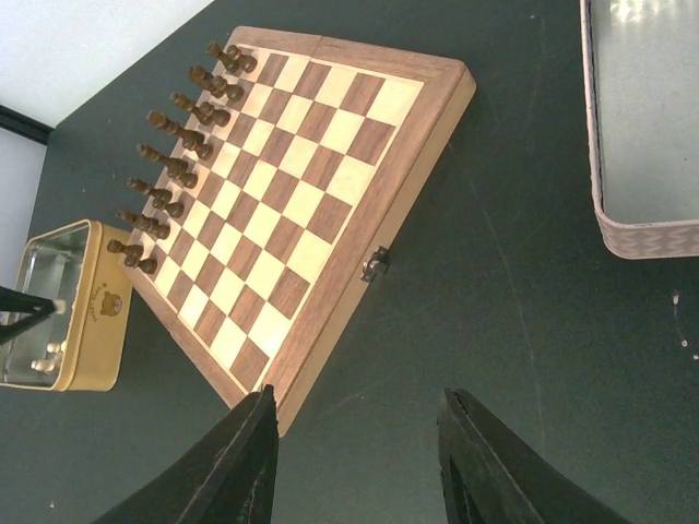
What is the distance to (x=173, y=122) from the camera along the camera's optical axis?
1.318ft

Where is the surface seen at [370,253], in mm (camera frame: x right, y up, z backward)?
(17, 6, -287)

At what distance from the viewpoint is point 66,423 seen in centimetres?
50.0

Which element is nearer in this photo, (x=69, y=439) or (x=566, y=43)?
(x=566, y=43)

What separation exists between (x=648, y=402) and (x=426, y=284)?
129 millimetres

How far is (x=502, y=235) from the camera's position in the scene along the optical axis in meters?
0.255

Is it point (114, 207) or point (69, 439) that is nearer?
point (69, 439)

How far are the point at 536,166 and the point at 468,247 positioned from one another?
6.2 cm

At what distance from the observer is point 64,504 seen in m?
0.457

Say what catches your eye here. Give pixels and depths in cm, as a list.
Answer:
- silver tray (644, 242): 18.8 cm

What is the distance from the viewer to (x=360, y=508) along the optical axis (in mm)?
264

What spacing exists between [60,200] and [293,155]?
0.536 meters

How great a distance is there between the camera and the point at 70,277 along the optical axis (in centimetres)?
57.4

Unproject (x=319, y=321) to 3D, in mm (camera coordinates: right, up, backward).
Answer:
(-17, -39, -287)

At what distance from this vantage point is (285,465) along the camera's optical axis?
0.301 metres

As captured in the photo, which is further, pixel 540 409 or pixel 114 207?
pixel 114 207

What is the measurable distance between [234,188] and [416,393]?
0.760ft

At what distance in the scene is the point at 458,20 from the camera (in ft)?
1.022
